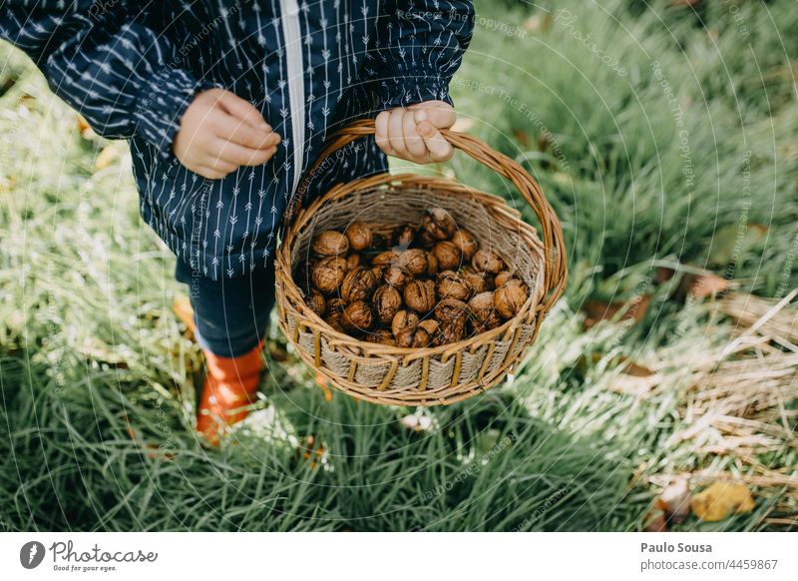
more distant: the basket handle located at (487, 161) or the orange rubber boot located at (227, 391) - The orange rubber boot.
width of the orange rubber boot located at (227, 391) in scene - 6 centimetres.
